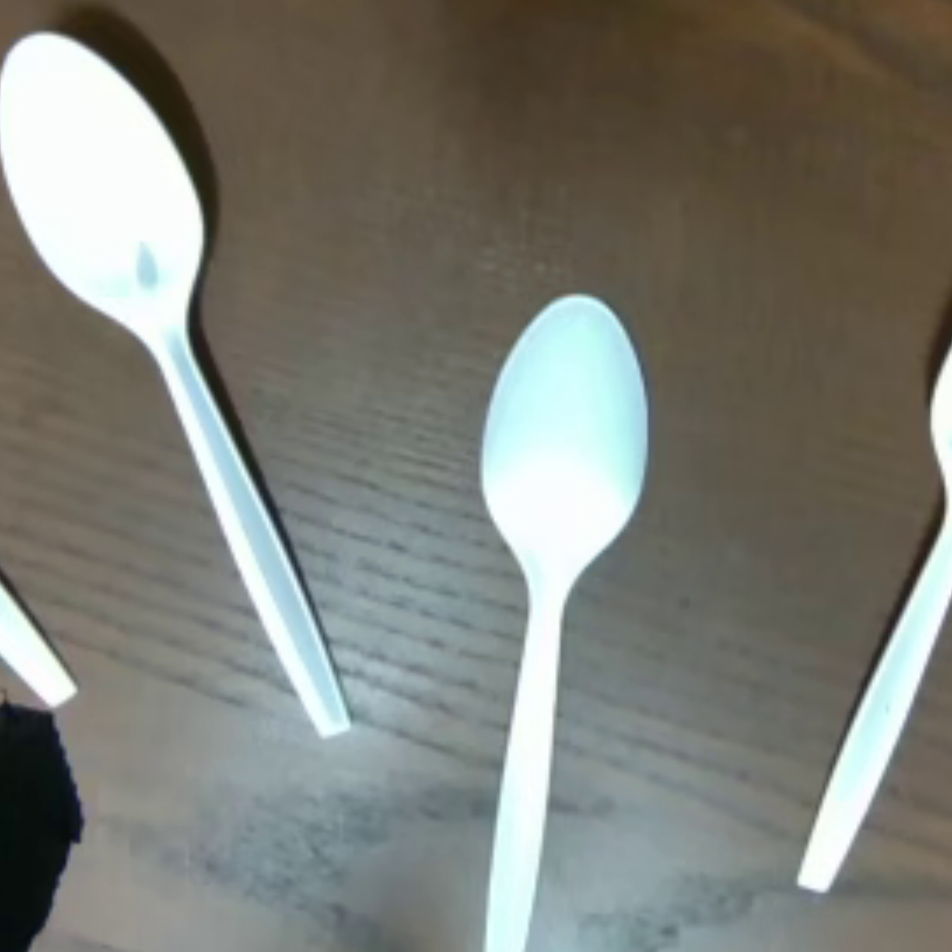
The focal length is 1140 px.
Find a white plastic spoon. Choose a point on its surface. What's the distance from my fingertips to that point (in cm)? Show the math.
Where the fingertips would meet: pixel (573, 773), depth: about 9.5 cm
White plastic spoon: pixel (92, 159), depth: about 24.1 cm
Forward = object depth - fingertip depth = 24.1 - 9.5 = 14.6 cm
Right of the fingertips: about -10.4 cm
Down from the fingertips: about -7.9 cm
Total distance = sqrt(forward^2 + right^2 + down^2) = sqrt(14.6^2 + (-10.4)^2 + (-7.9)^2) = 19.6 cm
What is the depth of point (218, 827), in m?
0.274
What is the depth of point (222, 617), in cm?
26.8
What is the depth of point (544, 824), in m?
0.276
